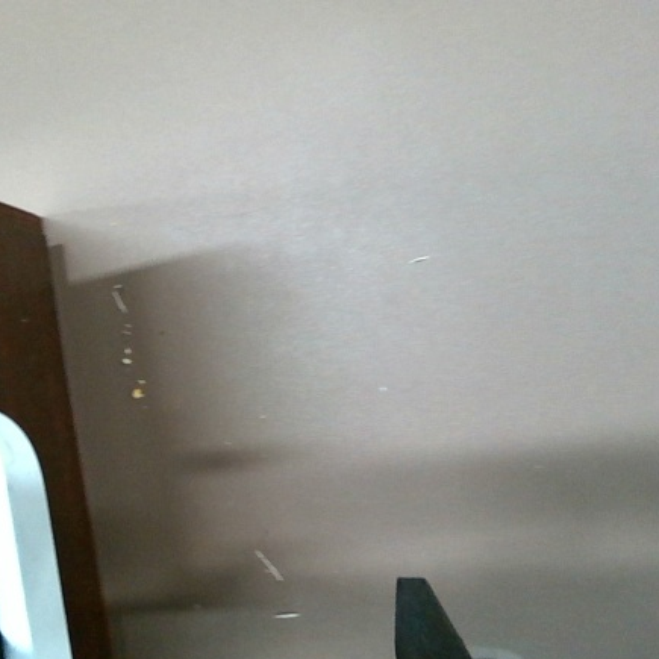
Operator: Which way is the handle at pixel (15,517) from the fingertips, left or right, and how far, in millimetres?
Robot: 41 mm to the left, roughly.
